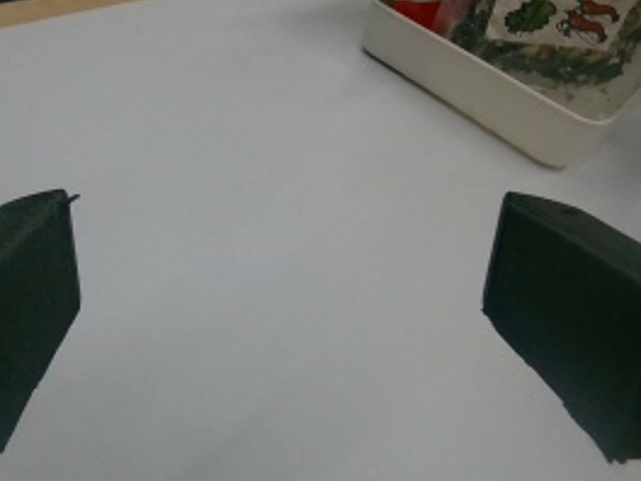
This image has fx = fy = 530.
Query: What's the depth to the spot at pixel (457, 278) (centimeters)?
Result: roughly 33 cm
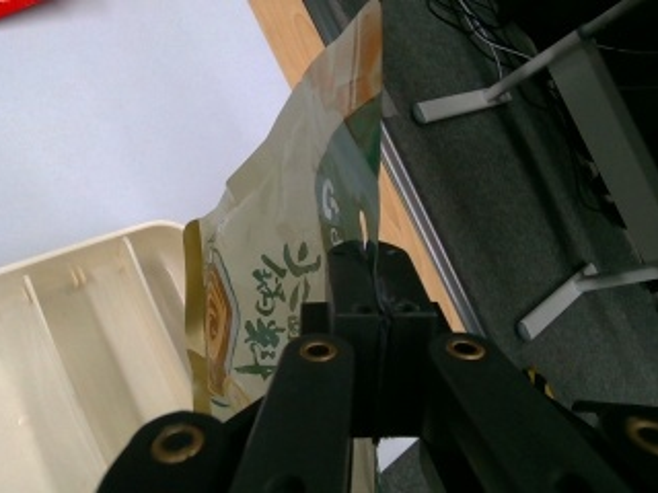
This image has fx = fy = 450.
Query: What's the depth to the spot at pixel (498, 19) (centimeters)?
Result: roughly 180 cm
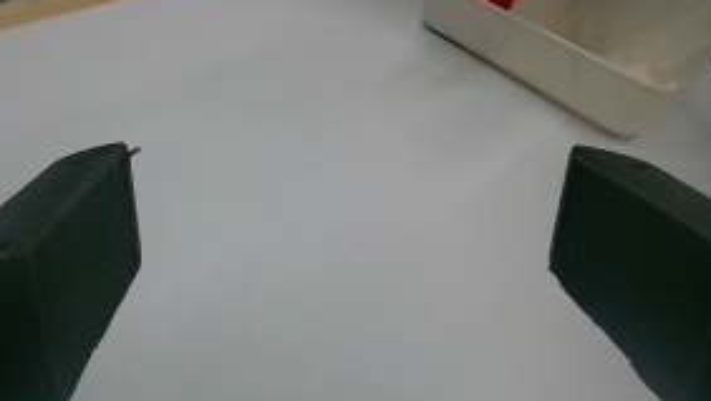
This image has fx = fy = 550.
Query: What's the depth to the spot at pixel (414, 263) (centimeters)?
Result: roughly 30 cm
